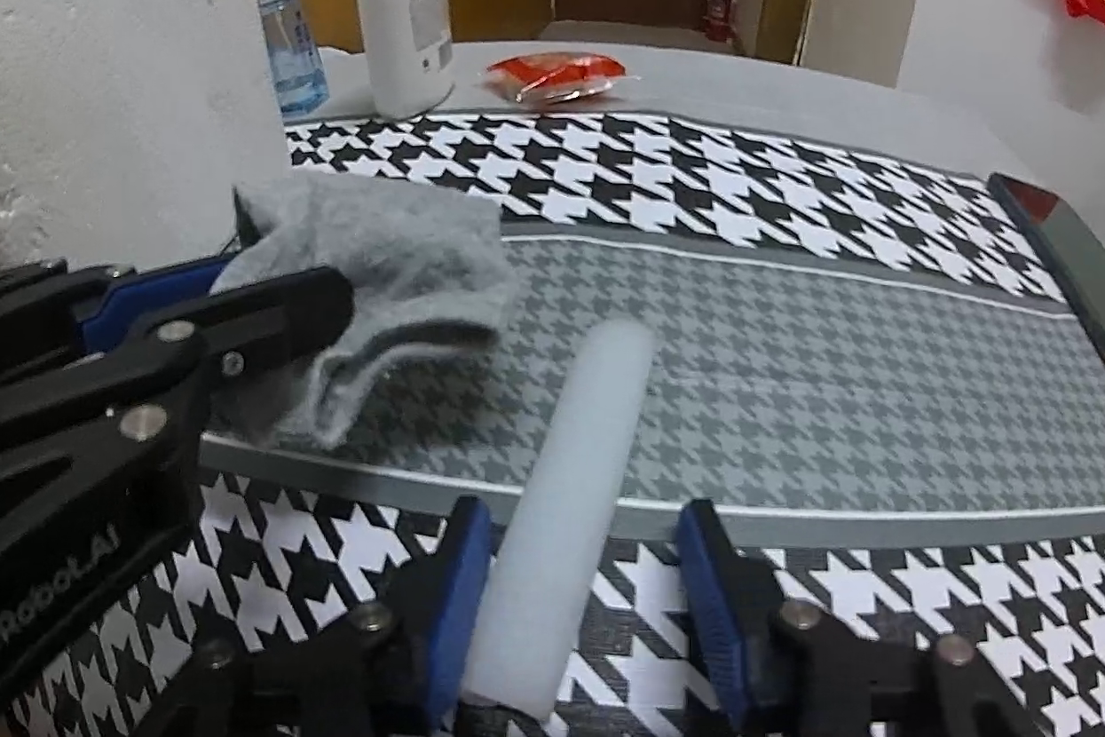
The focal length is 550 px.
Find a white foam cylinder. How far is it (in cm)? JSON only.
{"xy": [540, 579], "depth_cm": 11.0}
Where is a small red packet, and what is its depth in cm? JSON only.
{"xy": [545, 77], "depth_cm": 27.1}
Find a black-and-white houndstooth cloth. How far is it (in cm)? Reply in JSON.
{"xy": [653, 174], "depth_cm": 23.8}
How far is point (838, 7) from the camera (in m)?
1.239
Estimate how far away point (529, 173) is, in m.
0.239
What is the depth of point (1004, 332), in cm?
17.7
